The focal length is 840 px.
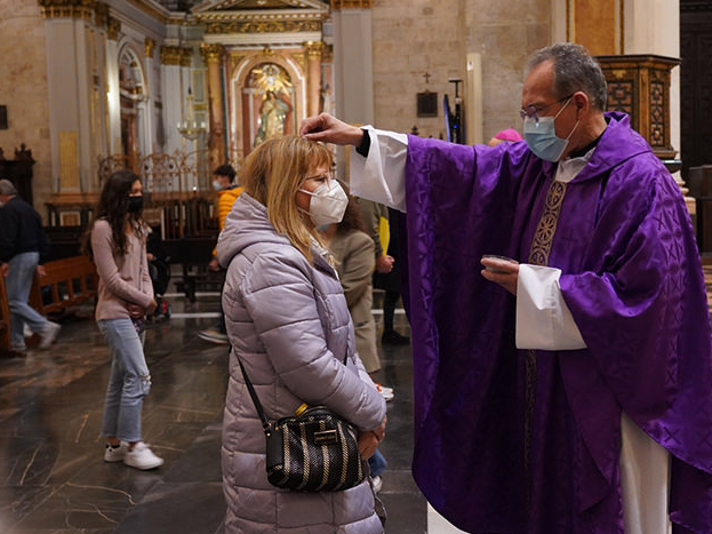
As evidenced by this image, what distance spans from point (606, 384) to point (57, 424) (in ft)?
14.8

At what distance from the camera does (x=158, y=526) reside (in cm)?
384

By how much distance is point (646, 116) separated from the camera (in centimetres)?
816

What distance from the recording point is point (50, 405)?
624cm

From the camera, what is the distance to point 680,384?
85.7 inches

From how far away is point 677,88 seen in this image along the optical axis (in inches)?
382

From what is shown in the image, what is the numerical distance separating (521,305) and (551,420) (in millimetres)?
384

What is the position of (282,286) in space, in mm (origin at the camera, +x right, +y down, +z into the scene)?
(-189, 50, 2154)

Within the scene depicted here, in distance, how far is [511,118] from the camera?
9.26 meters

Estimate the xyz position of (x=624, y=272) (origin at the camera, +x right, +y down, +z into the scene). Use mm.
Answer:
(671, 14, 2092)

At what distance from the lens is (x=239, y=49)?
2473cm

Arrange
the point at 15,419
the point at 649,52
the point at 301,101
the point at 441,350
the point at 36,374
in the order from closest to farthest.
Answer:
the point at 441,350, the point at 15,419, the point at 36,374, the point at 649,52, the point at 301,101

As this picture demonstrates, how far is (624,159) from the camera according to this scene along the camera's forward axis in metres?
2.25

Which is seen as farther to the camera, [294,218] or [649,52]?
[649,52]

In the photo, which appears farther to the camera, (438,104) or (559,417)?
(438,104)

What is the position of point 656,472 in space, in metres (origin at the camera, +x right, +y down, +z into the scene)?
(0.78, 0.54, 2.19)

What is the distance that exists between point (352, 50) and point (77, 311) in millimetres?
7807

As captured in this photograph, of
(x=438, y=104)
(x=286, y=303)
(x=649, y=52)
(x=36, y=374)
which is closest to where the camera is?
(x=286, y=303)

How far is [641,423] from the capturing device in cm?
212

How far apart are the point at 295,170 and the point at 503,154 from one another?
72 centimetres

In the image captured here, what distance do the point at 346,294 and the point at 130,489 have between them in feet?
5.09

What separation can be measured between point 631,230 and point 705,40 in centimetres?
1647

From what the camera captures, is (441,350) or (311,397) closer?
(311,397)
